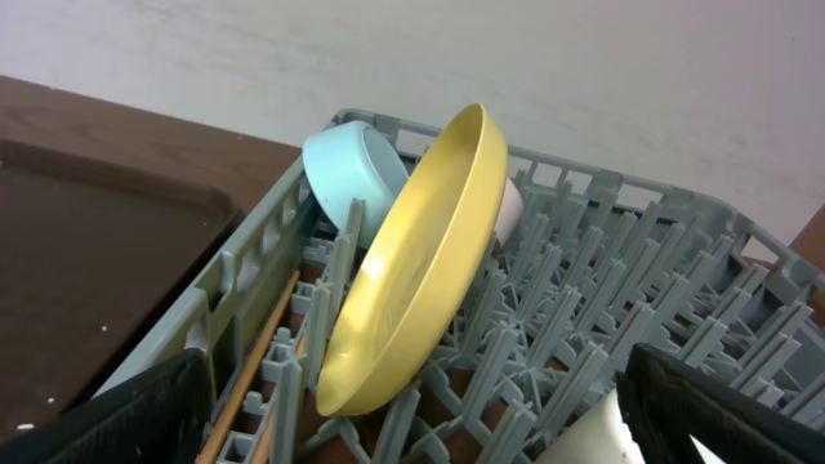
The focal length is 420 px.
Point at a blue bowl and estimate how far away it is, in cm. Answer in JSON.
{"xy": [353, 166], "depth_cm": 32.2}
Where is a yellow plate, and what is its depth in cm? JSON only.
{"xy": [426, 282], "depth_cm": 15.1}
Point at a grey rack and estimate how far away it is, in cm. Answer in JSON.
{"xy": [614, 275], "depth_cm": 35.3}
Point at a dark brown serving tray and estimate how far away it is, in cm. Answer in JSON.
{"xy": [112, 231], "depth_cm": 36.5}
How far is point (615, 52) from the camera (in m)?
0.51
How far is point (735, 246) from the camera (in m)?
0.47
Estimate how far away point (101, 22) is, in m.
0.55
